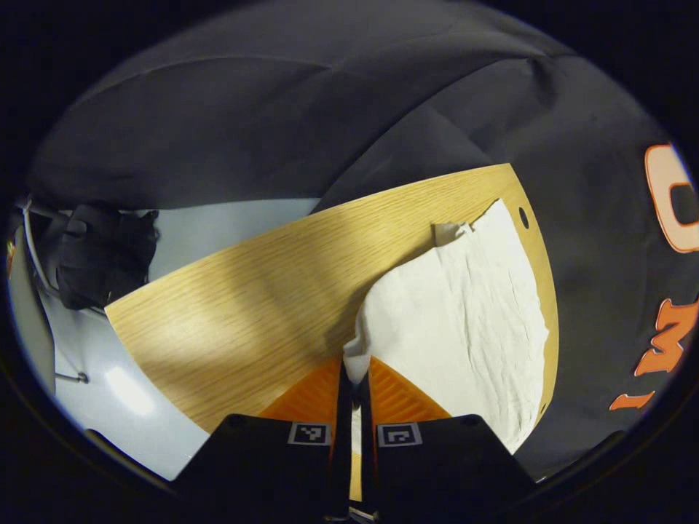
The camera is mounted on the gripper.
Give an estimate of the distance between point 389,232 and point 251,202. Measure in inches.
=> 30.5 inches.
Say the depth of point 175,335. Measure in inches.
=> 4.0 inches.
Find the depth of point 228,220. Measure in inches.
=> 30.0 inches.
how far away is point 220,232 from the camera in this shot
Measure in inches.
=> 29.3 inches.
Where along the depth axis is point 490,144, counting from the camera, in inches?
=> 19.1 inches.
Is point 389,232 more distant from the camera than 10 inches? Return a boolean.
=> False
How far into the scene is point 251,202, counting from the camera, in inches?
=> 32.0 inches.
